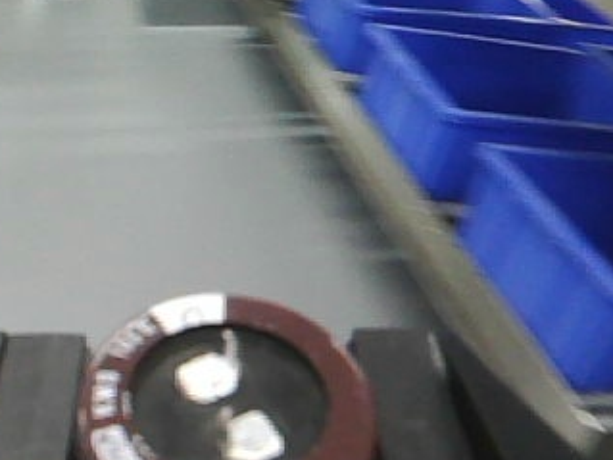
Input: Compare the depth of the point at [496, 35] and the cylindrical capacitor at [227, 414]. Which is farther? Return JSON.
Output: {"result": "point at [496, 35]"}
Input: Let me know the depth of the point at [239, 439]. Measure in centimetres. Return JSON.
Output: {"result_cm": 10.4}
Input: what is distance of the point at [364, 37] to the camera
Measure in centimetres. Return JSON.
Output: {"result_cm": 179.0}
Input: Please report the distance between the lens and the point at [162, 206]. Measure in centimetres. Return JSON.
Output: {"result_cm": 199.7}
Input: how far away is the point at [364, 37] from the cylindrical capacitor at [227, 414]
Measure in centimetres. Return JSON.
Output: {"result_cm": 173.1}
